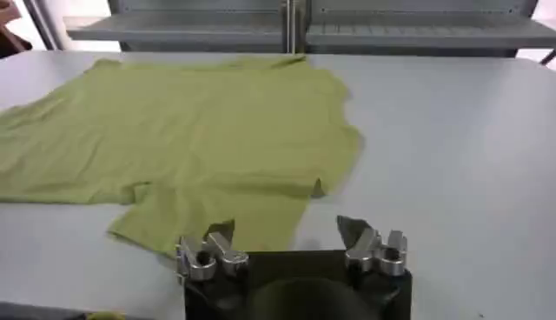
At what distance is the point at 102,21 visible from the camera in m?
1.264

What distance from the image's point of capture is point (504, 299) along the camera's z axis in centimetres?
21.1

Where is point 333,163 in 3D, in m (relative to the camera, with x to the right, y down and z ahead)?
(0.061, -0.002, 0.338)

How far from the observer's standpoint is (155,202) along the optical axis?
29.1cm

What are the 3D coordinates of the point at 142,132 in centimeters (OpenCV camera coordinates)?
(-19.4, -4.6, 39.8)

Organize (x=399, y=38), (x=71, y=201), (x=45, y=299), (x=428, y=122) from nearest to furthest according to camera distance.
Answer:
(x=45, y=299) < (x=71, y=201) < (x=428, y=122) < (x=399, y=38)

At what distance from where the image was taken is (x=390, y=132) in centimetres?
39.3

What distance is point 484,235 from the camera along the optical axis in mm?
256

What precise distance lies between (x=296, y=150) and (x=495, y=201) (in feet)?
0.713

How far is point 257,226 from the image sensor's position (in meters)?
0.266

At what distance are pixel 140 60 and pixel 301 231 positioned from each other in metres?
0.592

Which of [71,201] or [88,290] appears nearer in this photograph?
[88,290]

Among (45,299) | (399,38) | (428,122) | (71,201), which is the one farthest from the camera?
(399,38)

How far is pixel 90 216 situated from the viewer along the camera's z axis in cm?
28.1

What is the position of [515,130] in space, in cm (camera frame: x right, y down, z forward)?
(32.3, -4.8, 39.2)

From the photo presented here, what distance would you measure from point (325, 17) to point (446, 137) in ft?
3.394

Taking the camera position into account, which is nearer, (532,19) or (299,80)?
(299,80)

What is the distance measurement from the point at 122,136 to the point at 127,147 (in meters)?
0.033

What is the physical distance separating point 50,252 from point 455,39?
47.90 inches

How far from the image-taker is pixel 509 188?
0.997 feet

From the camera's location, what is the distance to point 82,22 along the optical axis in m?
1.228

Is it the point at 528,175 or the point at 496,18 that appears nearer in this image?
the point at 528,175

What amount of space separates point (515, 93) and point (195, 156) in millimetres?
531
